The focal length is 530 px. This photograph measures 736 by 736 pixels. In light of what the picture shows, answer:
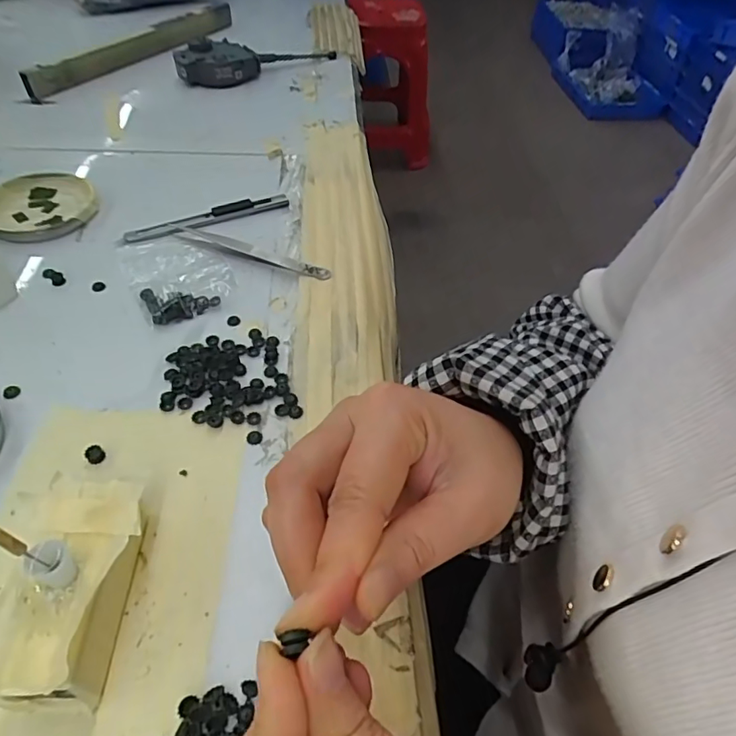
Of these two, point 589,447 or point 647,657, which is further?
point 589,447

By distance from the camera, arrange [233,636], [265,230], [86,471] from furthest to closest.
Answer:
[265,230] > [86,471] > [233,636]

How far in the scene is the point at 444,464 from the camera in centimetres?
19.1

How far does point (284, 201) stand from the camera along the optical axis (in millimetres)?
430

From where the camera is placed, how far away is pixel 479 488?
18.5 centimetres

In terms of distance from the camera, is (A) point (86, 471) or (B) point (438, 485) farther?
(A) point (86, 471)

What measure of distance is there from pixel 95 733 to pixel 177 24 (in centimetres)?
74.5

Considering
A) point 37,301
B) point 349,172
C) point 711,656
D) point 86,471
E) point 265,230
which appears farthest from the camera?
point 349,172

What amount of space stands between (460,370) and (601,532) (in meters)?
0.086

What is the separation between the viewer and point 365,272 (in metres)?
0.378

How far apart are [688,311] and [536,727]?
0.728ft

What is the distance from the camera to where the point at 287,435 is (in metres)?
0.291

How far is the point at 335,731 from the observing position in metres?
0.132

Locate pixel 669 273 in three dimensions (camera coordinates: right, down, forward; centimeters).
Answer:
(13.4, -4.2, 23.4)

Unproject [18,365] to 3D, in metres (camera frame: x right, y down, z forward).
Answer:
(-0.203, -0.001, 0.307)

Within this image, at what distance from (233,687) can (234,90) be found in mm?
575

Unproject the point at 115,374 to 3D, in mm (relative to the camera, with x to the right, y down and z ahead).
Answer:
(-149, 4, 313)

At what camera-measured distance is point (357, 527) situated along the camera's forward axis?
15.8 cm

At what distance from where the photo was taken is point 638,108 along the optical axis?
7.976ft

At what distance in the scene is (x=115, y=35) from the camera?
30.65 inches

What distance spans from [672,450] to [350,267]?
24.4cm

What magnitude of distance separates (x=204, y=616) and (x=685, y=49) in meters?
2.907

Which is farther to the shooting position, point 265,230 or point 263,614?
point 265,230
